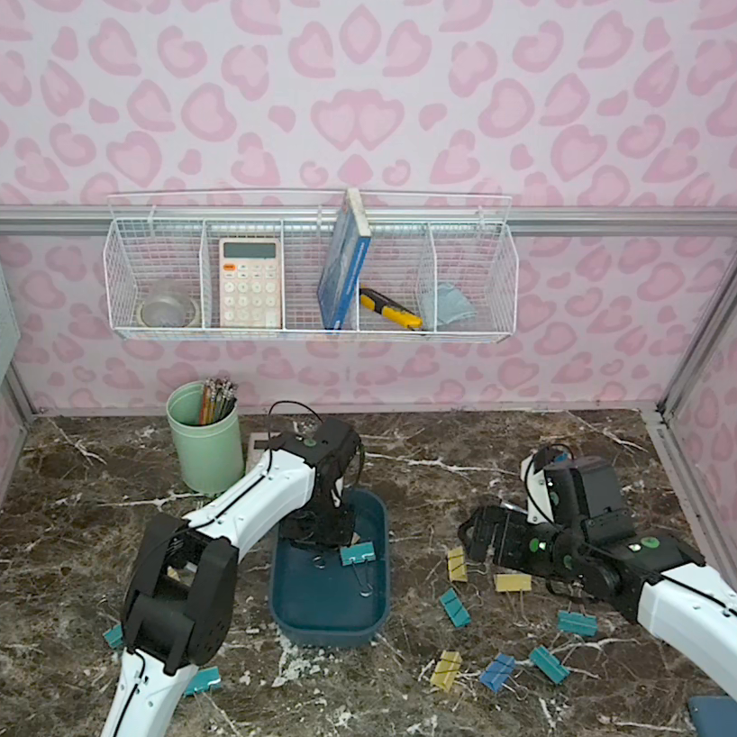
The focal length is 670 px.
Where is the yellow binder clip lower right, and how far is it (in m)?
(450, 661), 0.910 m
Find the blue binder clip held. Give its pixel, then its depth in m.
(494, 675), 0.896 m
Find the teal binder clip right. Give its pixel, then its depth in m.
(459, 614), 0.957 m
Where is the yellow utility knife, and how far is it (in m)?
(393, 310), 0.976 m
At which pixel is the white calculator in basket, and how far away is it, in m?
(251, 284), 0.959 m
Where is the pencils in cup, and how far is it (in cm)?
(218, 397), 102.4 cm
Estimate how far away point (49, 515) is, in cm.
109.2
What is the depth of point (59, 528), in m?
1.077
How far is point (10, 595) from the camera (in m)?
1.002
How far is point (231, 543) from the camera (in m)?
0.638
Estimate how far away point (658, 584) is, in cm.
56.5
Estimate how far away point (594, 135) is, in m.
0.907
